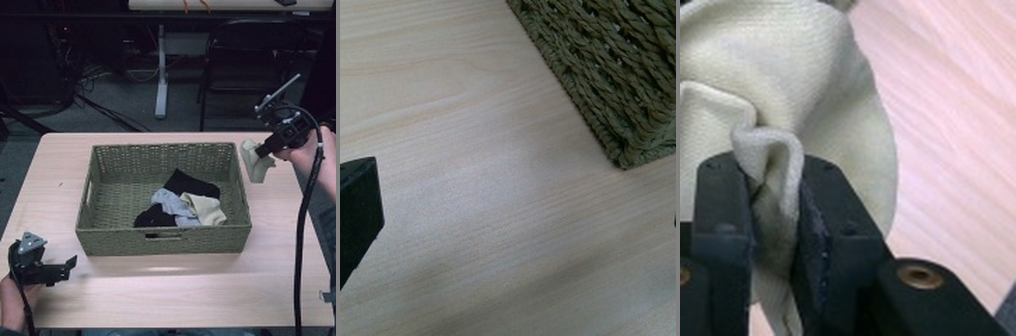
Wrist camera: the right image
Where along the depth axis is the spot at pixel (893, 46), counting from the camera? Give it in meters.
0.378m
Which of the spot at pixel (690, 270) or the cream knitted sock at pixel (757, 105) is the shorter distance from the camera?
the spot at pixel (690, 270)
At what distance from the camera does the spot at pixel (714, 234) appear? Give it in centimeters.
7.5cm
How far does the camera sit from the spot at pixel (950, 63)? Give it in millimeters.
389mm
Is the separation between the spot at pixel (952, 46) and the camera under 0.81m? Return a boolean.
true
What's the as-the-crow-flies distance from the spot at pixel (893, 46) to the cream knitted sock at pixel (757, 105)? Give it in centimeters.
27.8cm
